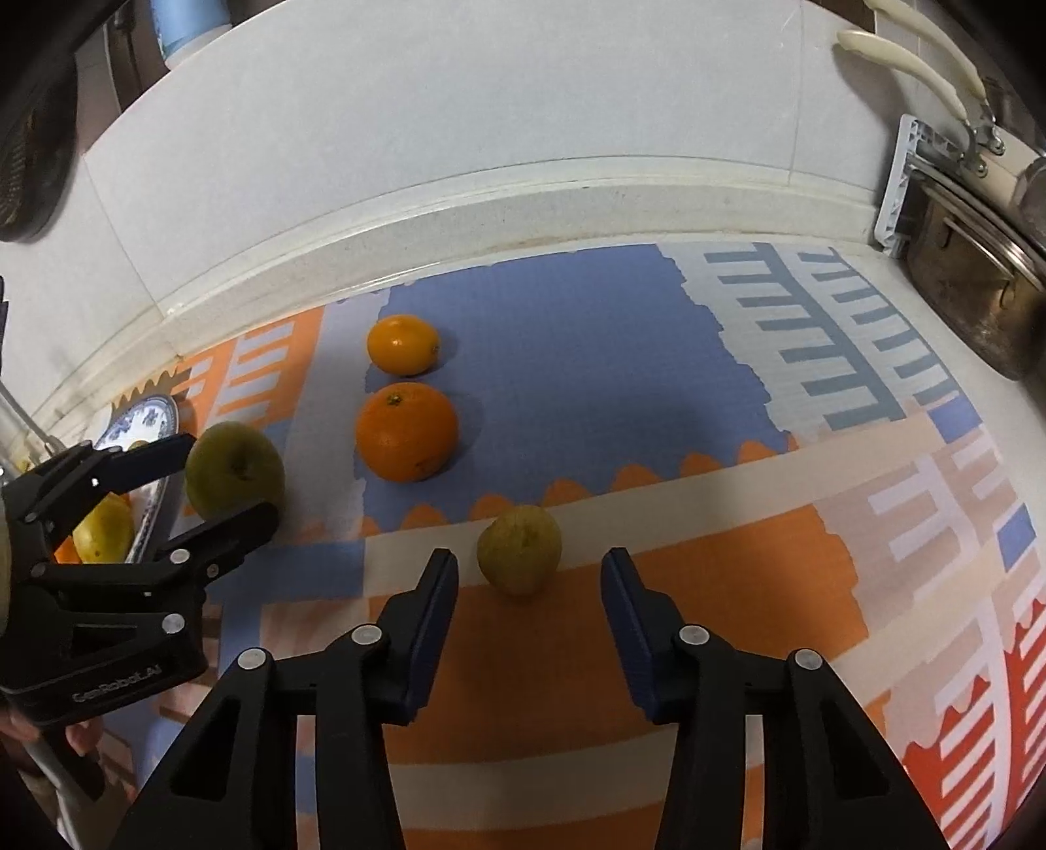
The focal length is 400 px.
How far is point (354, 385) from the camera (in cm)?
20.1
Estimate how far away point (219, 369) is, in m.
0.24
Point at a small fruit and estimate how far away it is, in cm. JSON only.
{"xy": [408, 423], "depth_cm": 14.2}
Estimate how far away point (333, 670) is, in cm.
6.2
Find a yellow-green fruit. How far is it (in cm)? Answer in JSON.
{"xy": [521, 547], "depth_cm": 11.5}
